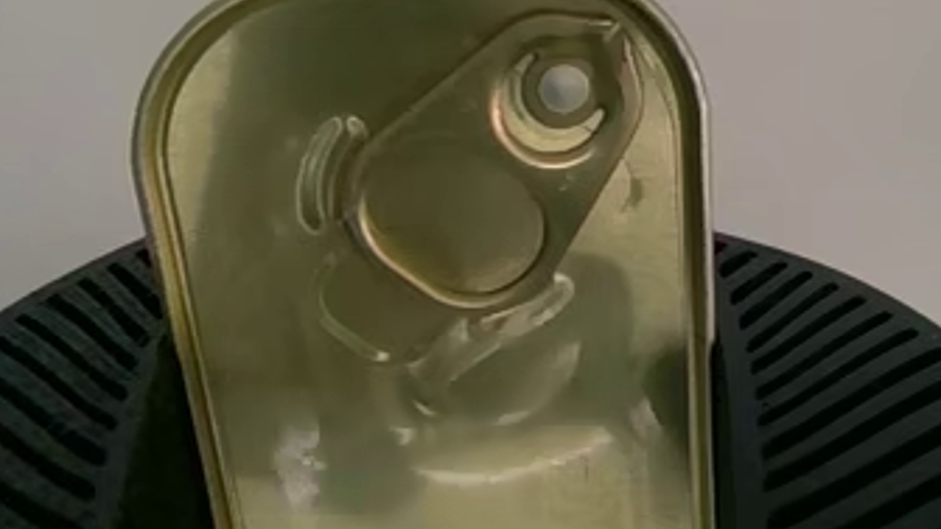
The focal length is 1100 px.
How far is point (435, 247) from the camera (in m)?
0.107
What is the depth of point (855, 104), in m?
0.422
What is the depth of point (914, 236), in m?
0.401
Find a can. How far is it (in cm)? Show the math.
Position in the image: (421, 169)
Edge pixels: (194, 412), (710, 341)
Size in pixels = sqrt((710 - 194)**2 + (412 - 341)**2) = 521 px
Physical size ~ 5.2 cm
Depth = focal length * physical size / size in pixels = 1100 * 5.2 / 521 = 11.0 cm
